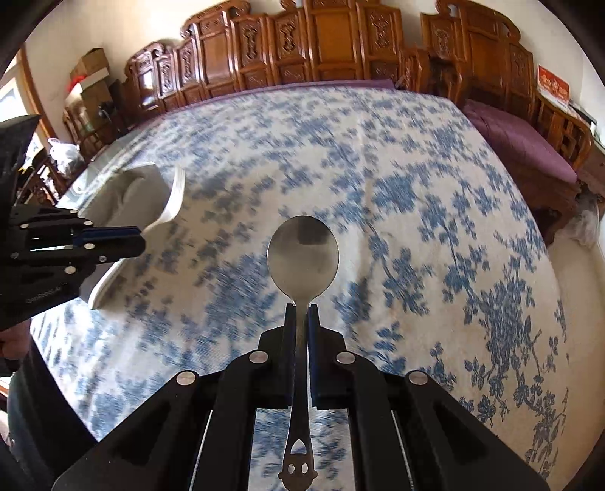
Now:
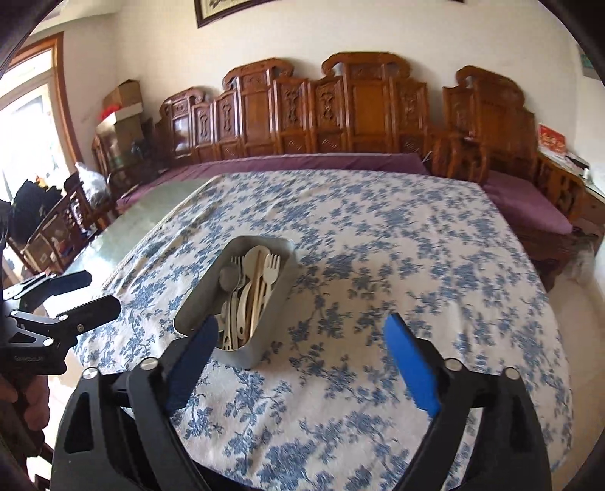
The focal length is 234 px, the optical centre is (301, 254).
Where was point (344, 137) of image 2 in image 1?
[307, 66]
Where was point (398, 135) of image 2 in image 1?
[368, 60]
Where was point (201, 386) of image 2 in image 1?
[70, 325]
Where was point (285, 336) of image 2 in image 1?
[130, 270]
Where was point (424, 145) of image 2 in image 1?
[399, 71]
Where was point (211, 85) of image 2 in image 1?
[171, 37]
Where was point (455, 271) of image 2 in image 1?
[376, 182]
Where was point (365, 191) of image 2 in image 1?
[291, 105]
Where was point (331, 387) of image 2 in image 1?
[145, 335]
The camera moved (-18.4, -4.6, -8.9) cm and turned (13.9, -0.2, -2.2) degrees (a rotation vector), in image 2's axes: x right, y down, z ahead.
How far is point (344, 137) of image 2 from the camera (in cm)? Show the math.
In image 1: (307, 66)
Lens distortion: too large to triangulate
Estimated depth ≈ 123.5 cm
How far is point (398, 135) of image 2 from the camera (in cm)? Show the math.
In image 1: (368, 60)
Lens distortion: too large to triangulate
Estimated depth ≈ 112.4 cm
